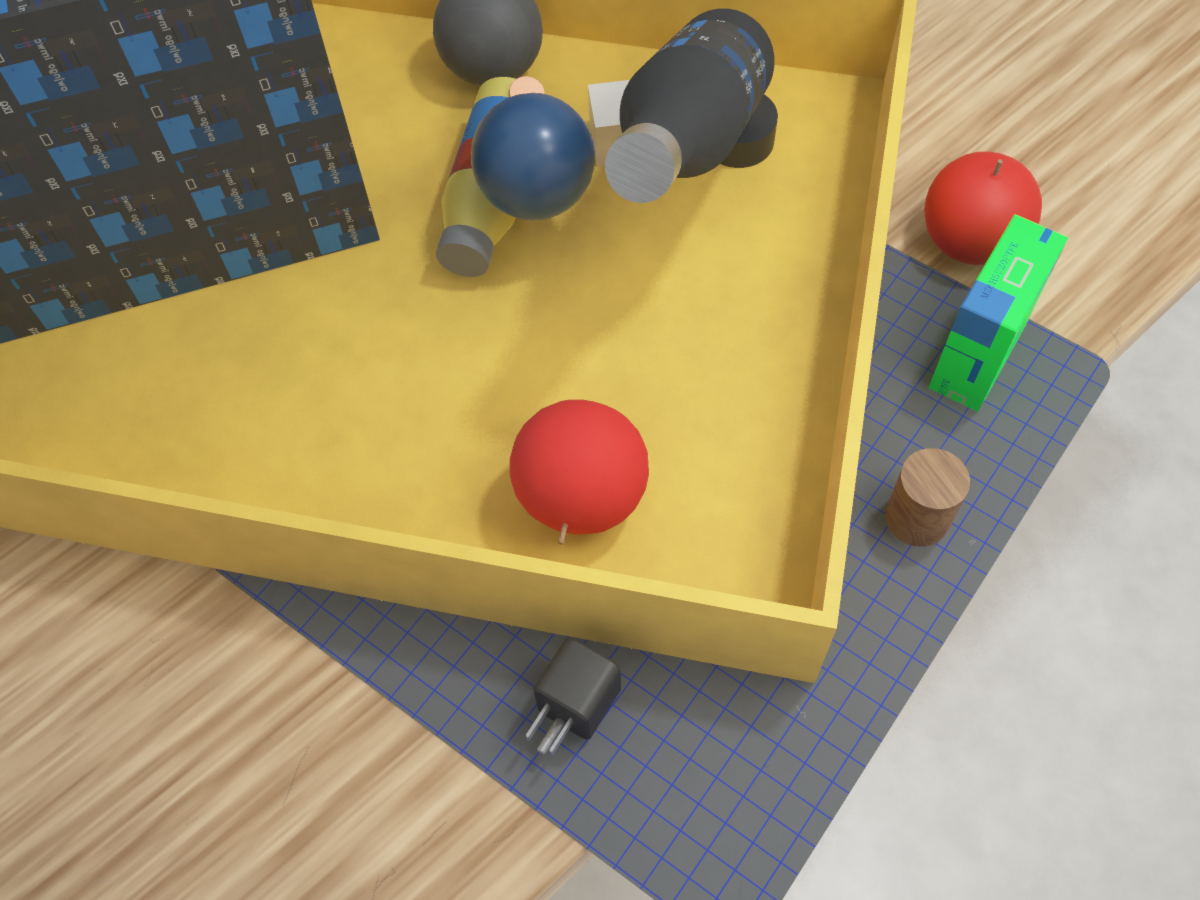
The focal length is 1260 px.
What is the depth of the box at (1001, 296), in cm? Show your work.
True size ≈ 9.9 cm
Opposite edges: (951, 398), (1038, 225)
Size in pixels = √((1038 - 951)² + (398 - 225)²) = 194 px
Depth = focal length × true size / size in pixels = 1260 × 9.9 / 194 = 64.3 cm
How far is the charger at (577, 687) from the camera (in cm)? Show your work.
True size ≈ 5.4 cm
Opposite edges: (538, 750), (599, 653)
Size in pixels = √((599 - 538)² + (750 - 653)²) = 115 px
Depth = focal length × true size / size in pixels = 1260 × 5.4 / 115 = 59.2 cm
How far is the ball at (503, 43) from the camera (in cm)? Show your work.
True size ≈ 6.4 cm
Opposite edges: (434, 43), (541, 43)
Size in pixels = 541 - 434 = 107 px
Depth = focal length × true size / size in pixels = 1260 × 6.4 / 107 = 75.4 cm
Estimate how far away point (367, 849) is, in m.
0.57
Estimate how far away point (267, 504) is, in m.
0.65
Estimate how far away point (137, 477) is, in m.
0.66
